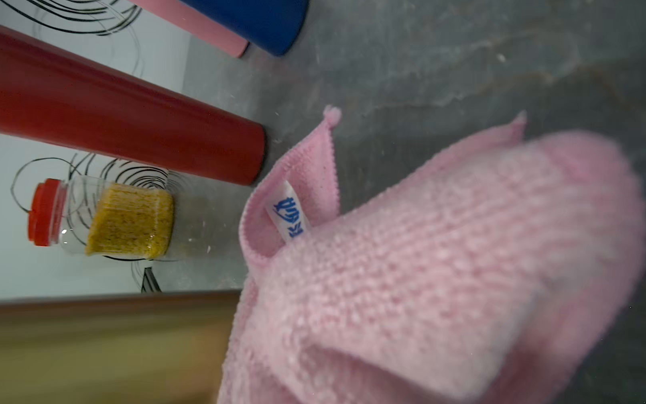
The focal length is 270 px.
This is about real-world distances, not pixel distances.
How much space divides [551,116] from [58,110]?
0.270 m

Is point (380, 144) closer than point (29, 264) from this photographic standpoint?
Yes

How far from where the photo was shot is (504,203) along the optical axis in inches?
1.93

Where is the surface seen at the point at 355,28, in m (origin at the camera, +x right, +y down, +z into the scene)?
(0.022, -0.113, 0.193)

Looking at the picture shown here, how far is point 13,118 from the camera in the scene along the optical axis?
163 millimetres

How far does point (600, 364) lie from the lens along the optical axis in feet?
0.277

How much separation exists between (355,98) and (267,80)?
143 mm

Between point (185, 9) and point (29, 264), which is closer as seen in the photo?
point (185, 9)

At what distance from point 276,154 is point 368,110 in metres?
0.108

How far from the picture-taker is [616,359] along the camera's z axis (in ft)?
0.270

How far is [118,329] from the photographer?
9.0cm

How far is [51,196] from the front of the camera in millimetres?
420

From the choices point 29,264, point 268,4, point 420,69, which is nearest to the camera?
point 420,69

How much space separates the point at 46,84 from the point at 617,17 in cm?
28.3

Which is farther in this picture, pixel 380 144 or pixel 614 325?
pixel 380 144

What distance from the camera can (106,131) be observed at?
0.627 ft

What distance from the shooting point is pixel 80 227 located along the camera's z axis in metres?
0.454

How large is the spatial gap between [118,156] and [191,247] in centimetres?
23.6

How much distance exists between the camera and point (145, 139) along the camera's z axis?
0.677 feet

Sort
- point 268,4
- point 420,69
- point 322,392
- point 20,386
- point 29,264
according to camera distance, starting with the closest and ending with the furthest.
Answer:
point 322,392
point 20,386
point 420,69
point 268,4
point 29,264

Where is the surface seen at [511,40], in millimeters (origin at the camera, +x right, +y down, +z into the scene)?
(78, -63, 117)

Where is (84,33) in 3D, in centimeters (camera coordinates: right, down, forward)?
(-52.4, -34.5, 57.5)
